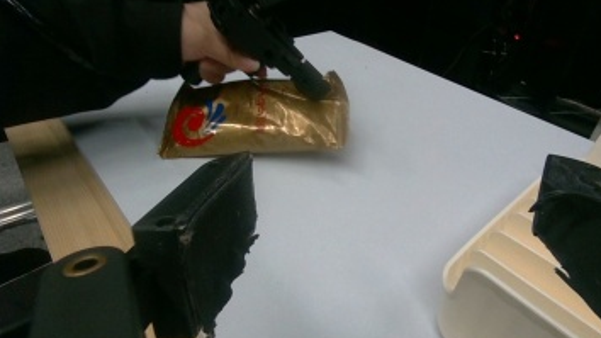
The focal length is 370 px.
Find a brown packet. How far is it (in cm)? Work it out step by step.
Pixel: (241, 116)
Edge pixels: (166, 120), (348, 109)
Size in pixels = √((348 - 166)² + (120 - 109)²) = 182 px
Real size ≈ 19.3 cm
Depth = focal length × real size / size in pixels = 370 × 19.3 / 182 = 39.2 cm
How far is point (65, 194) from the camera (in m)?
0.348
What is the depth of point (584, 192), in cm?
8.1
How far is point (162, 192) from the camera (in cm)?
33.8
